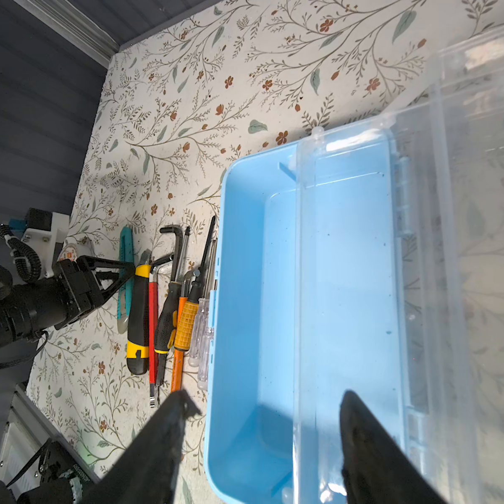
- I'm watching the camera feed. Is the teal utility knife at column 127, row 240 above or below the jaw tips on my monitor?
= above
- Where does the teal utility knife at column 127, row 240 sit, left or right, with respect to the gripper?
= left
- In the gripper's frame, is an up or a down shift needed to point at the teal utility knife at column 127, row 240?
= down
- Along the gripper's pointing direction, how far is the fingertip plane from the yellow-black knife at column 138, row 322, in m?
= 0.248
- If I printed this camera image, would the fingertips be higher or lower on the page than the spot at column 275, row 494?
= higher
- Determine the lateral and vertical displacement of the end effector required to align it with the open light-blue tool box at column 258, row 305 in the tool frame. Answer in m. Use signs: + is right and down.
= [-0.003, 0.096]
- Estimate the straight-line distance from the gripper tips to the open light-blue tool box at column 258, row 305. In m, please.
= 0.199
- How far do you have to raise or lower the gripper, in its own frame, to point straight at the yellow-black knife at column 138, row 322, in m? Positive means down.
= 0.180
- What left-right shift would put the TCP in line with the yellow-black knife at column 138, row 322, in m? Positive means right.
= -0.171
